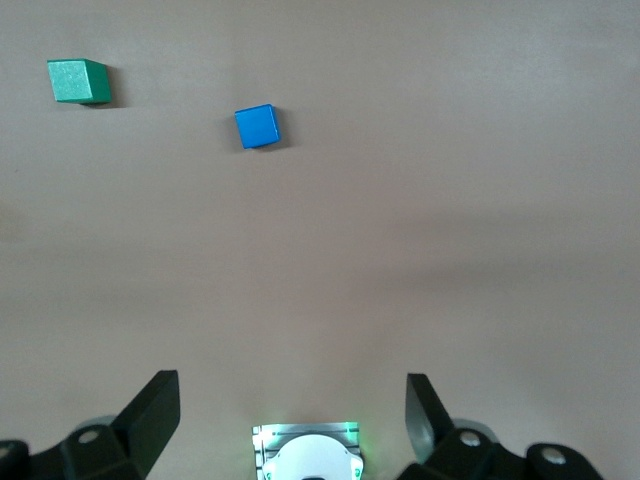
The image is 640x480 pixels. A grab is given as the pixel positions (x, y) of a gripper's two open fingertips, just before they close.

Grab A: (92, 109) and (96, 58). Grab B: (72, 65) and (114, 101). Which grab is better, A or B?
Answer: A

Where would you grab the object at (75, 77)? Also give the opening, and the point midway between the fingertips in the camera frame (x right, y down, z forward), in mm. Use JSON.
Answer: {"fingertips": [[80, 47], [88, 118]], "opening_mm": 89, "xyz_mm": [-319, -212, 515]}

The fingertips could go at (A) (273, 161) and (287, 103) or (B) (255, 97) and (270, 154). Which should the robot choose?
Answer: B

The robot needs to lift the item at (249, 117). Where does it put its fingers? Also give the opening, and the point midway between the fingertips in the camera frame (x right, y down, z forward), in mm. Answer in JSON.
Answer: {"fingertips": [[235, 132], [285, 121]], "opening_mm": 73, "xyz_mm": [-87, -161, 542]}

